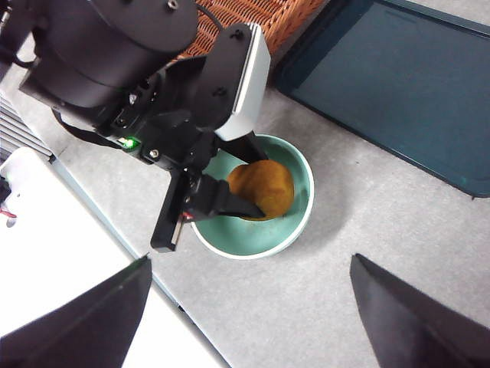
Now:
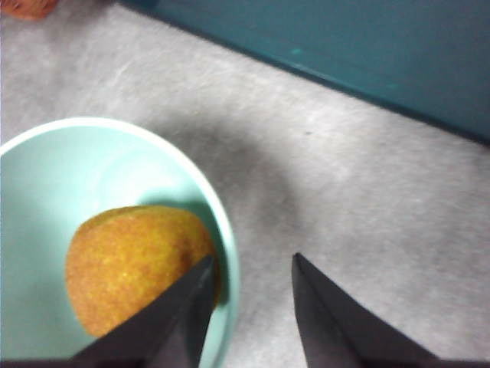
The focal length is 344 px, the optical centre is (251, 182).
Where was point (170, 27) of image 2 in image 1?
[300, 104]
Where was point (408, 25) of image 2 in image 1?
[417, 120]
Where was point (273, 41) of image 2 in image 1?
[349, 117]
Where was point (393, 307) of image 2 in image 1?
[382, 248]
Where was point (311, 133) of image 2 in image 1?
[358, 162]
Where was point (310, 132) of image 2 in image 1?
[358, 162]
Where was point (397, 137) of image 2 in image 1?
[401, 171]
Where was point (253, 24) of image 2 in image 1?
[340, 109]
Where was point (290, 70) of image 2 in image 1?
[354, 132]
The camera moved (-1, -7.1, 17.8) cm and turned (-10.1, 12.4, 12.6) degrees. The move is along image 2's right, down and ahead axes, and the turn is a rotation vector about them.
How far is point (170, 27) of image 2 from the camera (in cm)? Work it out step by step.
Match in image 1: (300, 104)
Lens distortion: small
Corrected for the turn = (300, 104) rotated by (10.1, -12.4, -12.6) degrees = (200, 36)
Disparity in x = 200 − 170 = 30 px
Pixels from centre = 200 − 251 = -51 px
Depth = (focal length × move right − pixels from centre × move ahead) ÷ disparity = (344 × (-1) − (-51) × 17.8) ÷ 30 = (-344 − (-907.8)) ÷ 30 = 563.8 ÷ 30 = 18.8 cm
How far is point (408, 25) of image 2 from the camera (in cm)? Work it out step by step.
Match in image 1: (417, 120)
Lens distortion: small
Corrected for the turn = (417, 120) rotated by (10.1, -12.4, -12.6) degrees = (316, 35)
Disparity in x = 316 − 408 = -92 px
Pixels from centre = 316 − 251 = 65 px
Depth = (focal length × move right − pixels from centre × move ahead) ÷ disparity = (344 × (-1) − 65 × 17.8) ÷ (-92) = (-344 − 1157) ÷ (-92) = -1501 ÷ (-92) = 16.3 cm
